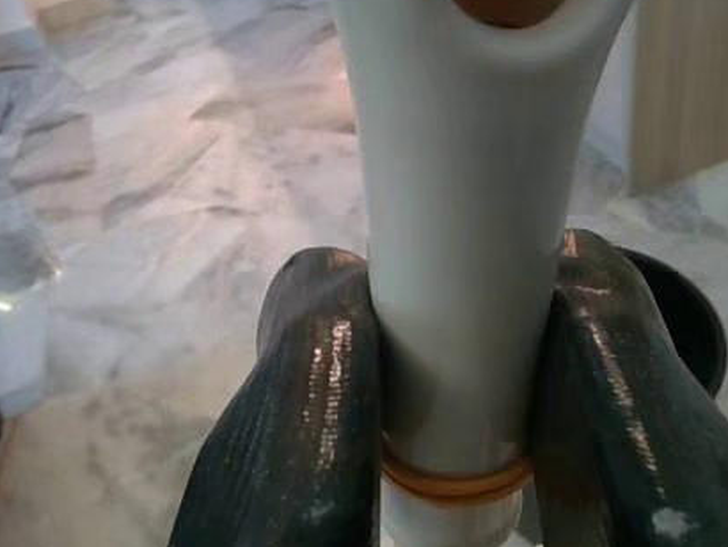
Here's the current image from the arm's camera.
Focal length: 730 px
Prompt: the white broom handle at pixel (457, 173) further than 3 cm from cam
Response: yes

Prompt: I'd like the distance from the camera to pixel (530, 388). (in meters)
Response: I'd estimate 0.084 m.

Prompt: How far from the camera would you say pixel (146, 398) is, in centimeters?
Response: Its depth is about 112.7 cm.

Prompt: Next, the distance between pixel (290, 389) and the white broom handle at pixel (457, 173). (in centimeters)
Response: About 2.5 cm, straight-line.

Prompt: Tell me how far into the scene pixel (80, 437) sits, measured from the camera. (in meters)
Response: Pixel (80, 437) sits about 1.096 m away.

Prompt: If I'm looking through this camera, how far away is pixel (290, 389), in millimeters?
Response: Roughly 66 mm from the viewpoint.

